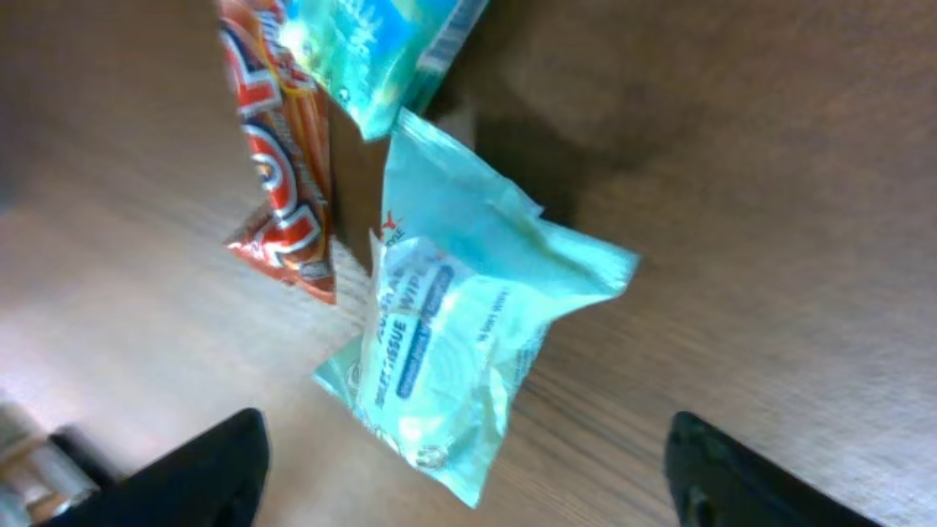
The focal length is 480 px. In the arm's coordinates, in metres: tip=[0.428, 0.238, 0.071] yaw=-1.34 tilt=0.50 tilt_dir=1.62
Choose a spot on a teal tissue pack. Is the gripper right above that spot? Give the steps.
Teal tissue pack: pixel (486, 271)
Where the gripper would land: (540, 339)
Error right in the image ≈ -0.012 m
Error up in the image ≈ 0.021 m
Image right, in the arm's axes = (cos(yaw), sin(yaw)) = (cos(-1.34), sin(-1.34)) = (0.229, -0.973)
Image up, in the arm's axes = (-sin(yaw), cos(yaw)) = (0.973, 0.229)
Move = error right × image right + error up × image up = -0.012 × (0.229, -0.973) + 0.021 × (0.973, 0.229) = (0.018, 0.016) m
Goal = tip + move = (0.428, 0.238) + (0.018, 0.016) = (0.446, 0.254) m
Length of the move = √(0.018² + 0.016²) = 0.024 m
Lined up (within 0.02 m)? 0.024 ≥ 0.02, so no
